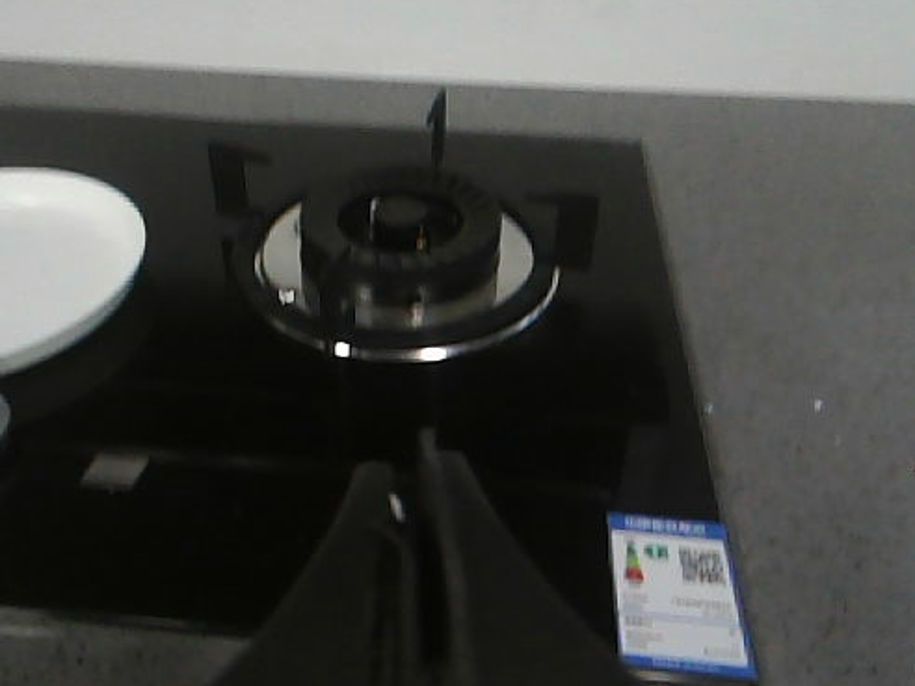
(1) Suppose a robot must pull the plate seen at (2, 264), not push it, so it lines up with the image centre. Which side of the plate seen at (2, 264) should the gripper hold, right or left?
Solution: Right
(2) Would the black hob seen at (168, 486) have to move rightward in the picture to reach its centre?
Solution: Yes
(3) Hooking the plate seen at (2, 264) and towing it leftward across the picture would take it which way, toward the centre or away from the centre?
Solution: Away from the centre
